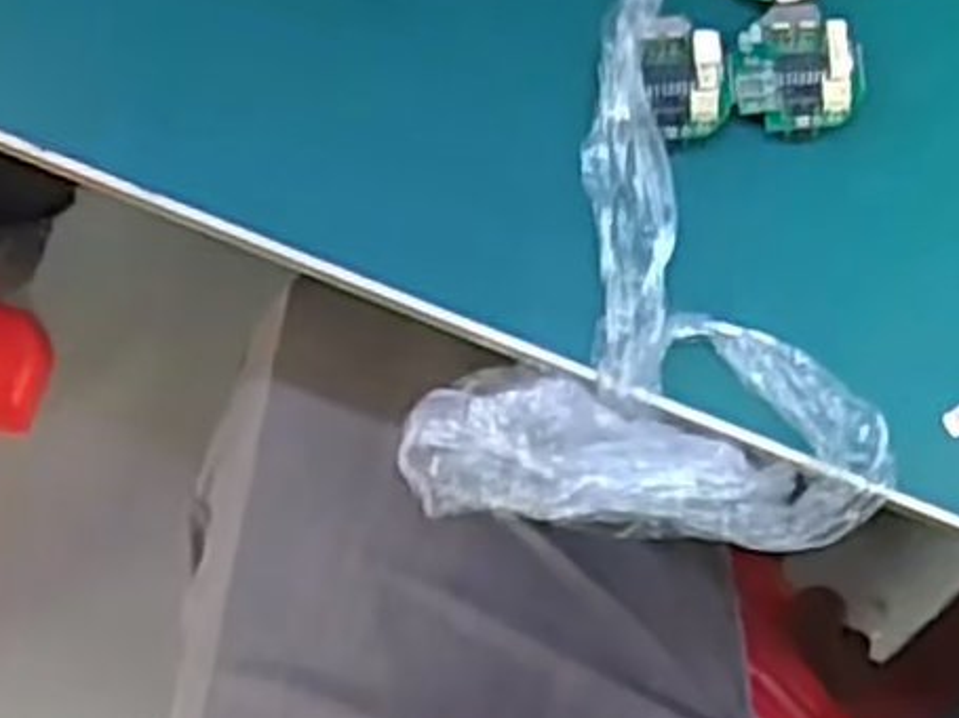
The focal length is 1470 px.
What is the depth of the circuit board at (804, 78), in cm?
26.7
